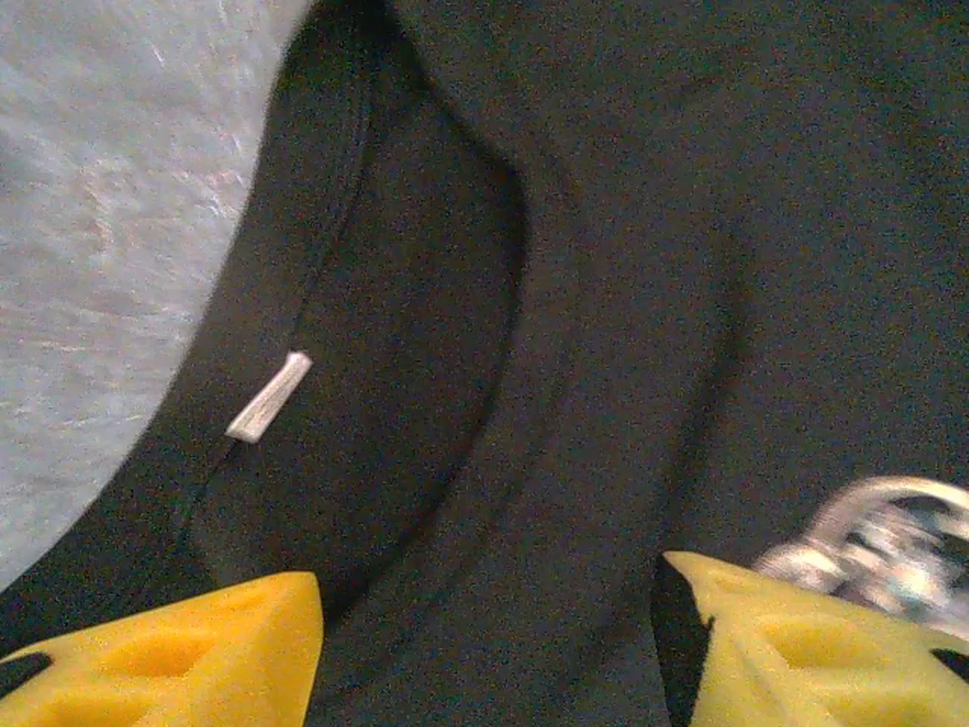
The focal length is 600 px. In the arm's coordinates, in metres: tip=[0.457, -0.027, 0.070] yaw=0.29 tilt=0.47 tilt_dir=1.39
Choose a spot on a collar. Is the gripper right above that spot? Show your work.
Collar: pixel (523, 318)
Spot straight below the gripper: (440, 502)
Error right in the image ≈ 0.020 m
Error up in the image ≈ 0.044 m
Image right, in the arm's axes = (cos(yaw), sin(yaw)) = (cos(0.29), sin(0.29)) = (0.958, 0.286)
Image up, in the arm's axes = (-sin(yaw), cos(yaw)) = (-0.286, 0.958)
Move = error right · image right + error up · image up = 0.020 · (0.958, 0.286) + 0.044 · (-0.286, 0.958) = (0.007, 0.048) m
Goal = tip + move = (0.457, -0.027) + (0.007, 0.048) = (0.464, 0.021) m
Length of the move = √(0.007² + 0.048²) = 0.049 m
Lined up (within 0.02 m)? 0.049 ≥ 0.02, so no
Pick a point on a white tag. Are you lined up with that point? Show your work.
White tag: pixel (268, 397)
Spot straight below the gripper: (440, 502)
Error right in the image ≈ -0.039 m
Error up in the image ≈ 0.026 m
Image right, in the arm's axes = (cos(yaw), sin(yaw)) = (cos(0.29), sin(0.29)) = (0.958, 0.286)
Image up, in the arm's axes = (-sin(yaw), cos(yaw)) = (-0.286, 0.958)
Move = error right · image right + error up · image up = -0.039 · (0.958, 0.286) + 0.026 · (-0.286, 0.958) = (-0.045, 0.014) m
Goal = tip + move = (0.457, -0.027) + (-0.045, 0.014) = (0.412, -0.013) m
Length of the move = √((-0.045)² + 0.014²) = 0.047 m
Lined up (within 0.02 m)? 0.047 ≥ 0.02, so no
